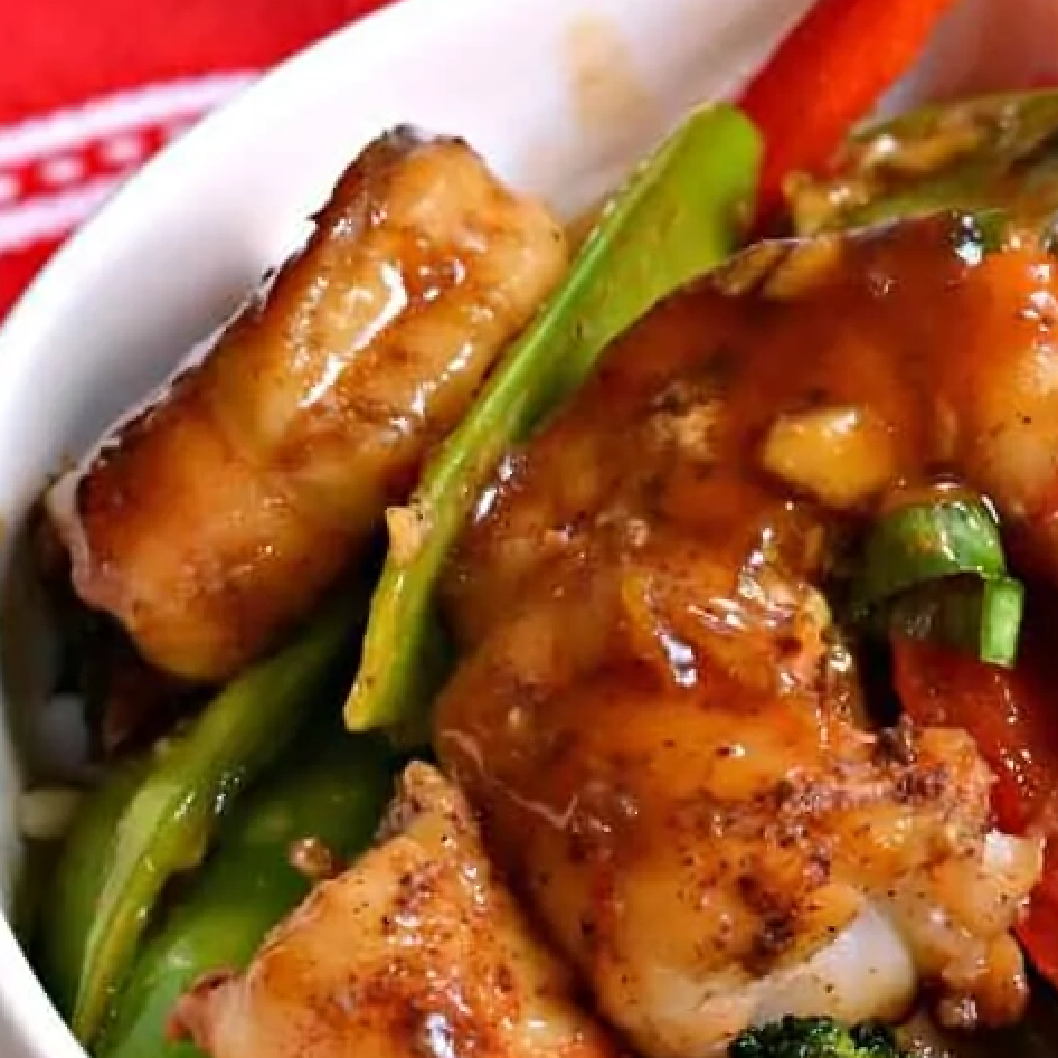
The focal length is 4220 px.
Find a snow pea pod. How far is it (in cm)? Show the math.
Location: (542, 374)
Edge pixels: (345, 719), (734, 110)
Apparent span = sqrt((734 - 345)^2 + (719 - 110)^2) = 723 px
Physical span: about 4.9 cm
Depth = focal length * physical span / apparent span = 4220 * 4.9 / 723 = 28.6 cm
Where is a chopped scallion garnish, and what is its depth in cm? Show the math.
Location: (940, 578)
Edge pixels: (873, 524), (1016, 638)
Apparent span = sqrt((1016 - 873)^2 + (638 - 524)^2) = 183 px
Physical span: about 1.1 cm
Depth = focal length * physical span / apparent span = 4220 * 1.1 / 183 = 25.4 cm
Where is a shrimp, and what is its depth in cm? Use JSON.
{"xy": [745, 667], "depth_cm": 25.5}
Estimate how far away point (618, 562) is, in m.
0.261
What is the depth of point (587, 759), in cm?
25.4
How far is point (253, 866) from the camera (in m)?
0.281
